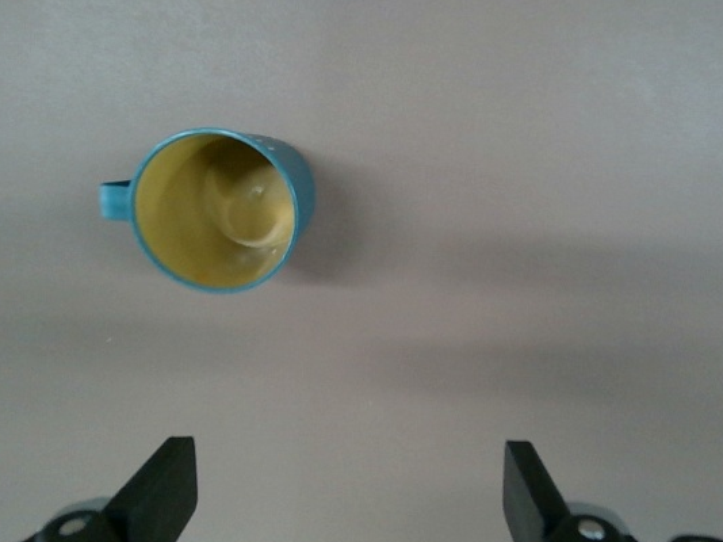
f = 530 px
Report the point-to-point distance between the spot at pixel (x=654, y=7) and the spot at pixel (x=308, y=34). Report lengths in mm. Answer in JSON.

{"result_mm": 218}

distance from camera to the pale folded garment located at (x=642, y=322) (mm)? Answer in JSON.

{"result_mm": null}

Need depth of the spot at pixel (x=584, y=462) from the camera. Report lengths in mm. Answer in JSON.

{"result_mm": 395}

